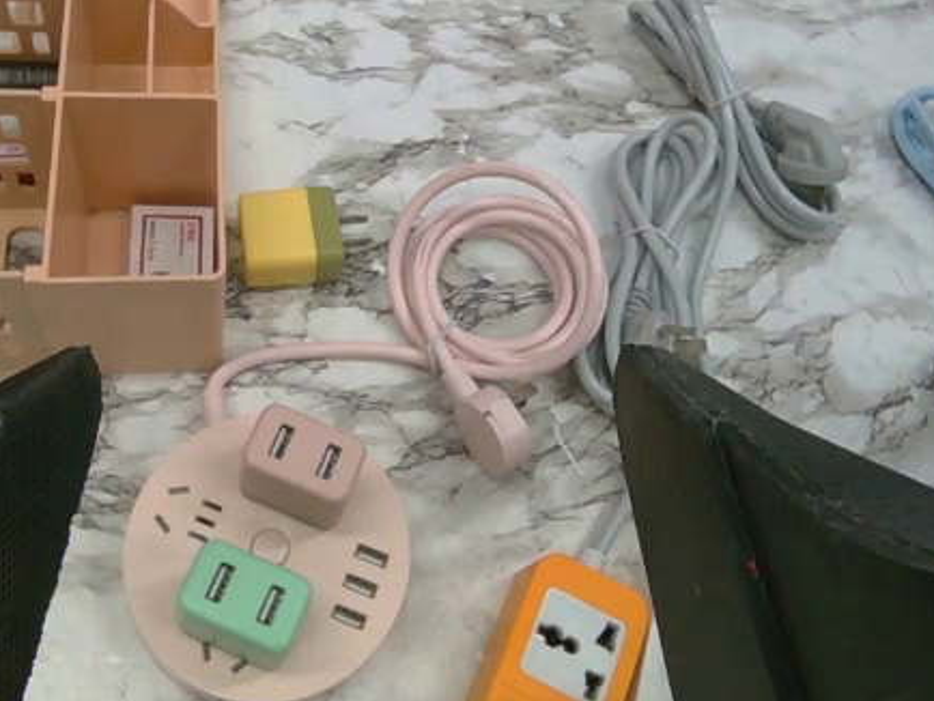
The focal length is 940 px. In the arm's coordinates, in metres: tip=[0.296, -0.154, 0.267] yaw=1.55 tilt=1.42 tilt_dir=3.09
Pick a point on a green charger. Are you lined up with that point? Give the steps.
Green charger: pixel (244, 598)
Going straight down, the gripper lands at: (282, 590)
Offset right in the picture ≈ -0.012 m
Offset up in the picture ≈ -0.003 m
Picture right, in the arm's axes = (cos(yaw), sin(yaw)) = (cos(1.55), sin(1.55)) = (0.021, 1.000)
Picture up, in the arm's axes = (-sin(yaw), cos(yaw)) = (-1.000, 0.021)
Move = offset right × picture right + offset up × picture up = -0.012 × (0.021, 1.000) + (-0.003) × (-1.000, 0.021) = (0.003, -0.012) m
Target = tip + move = (0.296, -0.154) + (0.003, -0.012) = (0.299, -0.166) m
Distance to move = √(0.003² + (-0.012)²) = 0.012 m
Lined up (within 0.02 m)? 0.012 < 0.02, so yes
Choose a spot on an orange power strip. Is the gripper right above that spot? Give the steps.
Orange power strip: pixel (556, 678)
Going straight down, the gripper lands at: (282, 590)
Offset right in the picture ≈ 0.104 m
Offset up in the picture ≈ -0.021 m
Picture right, in the arm's axes = (cos(yaw), sin(yaw)) = (cos(1.55), sin(1.55)) = (0.021, 1.000)
Picture up, in the arm's axes = (-sin(yaw), cos(yaw)) = (-1.000, 0.021)
Move = offset right × picture right + offset up × picture up = 0.104 × (0.021, 1.000) + (-0.021) × (-1.000, 0.021) = (0.023, 0.104) m
Target = tip + move = (0.296, -0.154) + (0.023, 0.104) = (0.319, -0.050) m
Distance to move = √(0.023² + 0.104²) = 0.107 m
Lined up (within 0.02 m)? 0.107 ≥ 0.02, so no
